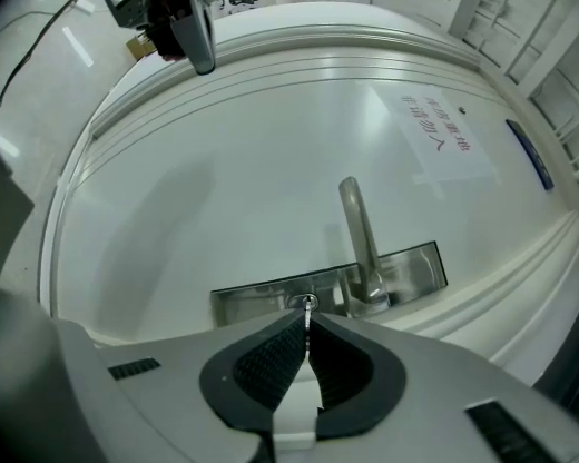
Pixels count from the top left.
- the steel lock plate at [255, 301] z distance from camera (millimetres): 216
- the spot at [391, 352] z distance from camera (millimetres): 48
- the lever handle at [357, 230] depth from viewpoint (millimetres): 156
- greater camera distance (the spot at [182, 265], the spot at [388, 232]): spot at [182, 265]
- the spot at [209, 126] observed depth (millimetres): 332
